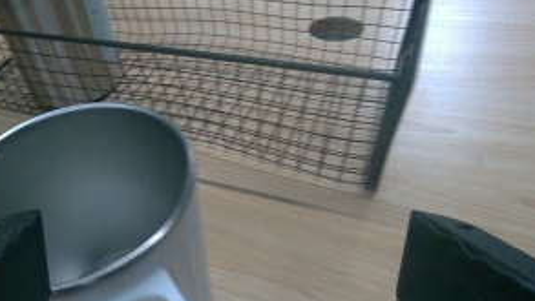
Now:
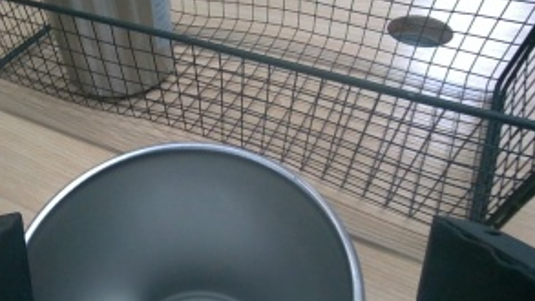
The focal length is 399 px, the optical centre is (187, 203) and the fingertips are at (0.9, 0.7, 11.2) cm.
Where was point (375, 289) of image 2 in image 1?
[285, 234]
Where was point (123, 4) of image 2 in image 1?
[67, 24]
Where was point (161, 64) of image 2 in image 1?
[111, 72]
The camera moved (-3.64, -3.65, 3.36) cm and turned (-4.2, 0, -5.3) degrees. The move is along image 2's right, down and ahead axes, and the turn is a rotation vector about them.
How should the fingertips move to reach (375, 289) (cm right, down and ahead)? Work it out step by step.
Match in image 1: (285, 234)
Lens distortion: small
Without the rotation = (285, 234) rotated by (4.2, 0, 5.3) degrees = (283, 214)
Shift in x = 283 - 375 = -92 px
Pixels from centre = 283 - 187 = 96 px
Depth = (focal length · move right - pixels from centre · move ahead) / shift = (399 · (-3.64) - 96 · 3.36) / (-92) = (-1452.36 - 322.56) / (-92) = -1774.92 / (-92) = 19.3 cm
Right of the camera = (x - centre x) · depth / focal length = (375 - 187) · 19.3 / 399 = 9.1 cm
Down from the camera = (y - centre y) · depth / focal length = (289 - 203) · 19.3 / 399 = 4.2 cm
From the fingertips = (right, down, depth) - fingertips = (9.1, 4.2, 19.3) - (0.9, 0.7, 11.2) = (8.2, 3.5, 8.1) cm
Between the fingers? no
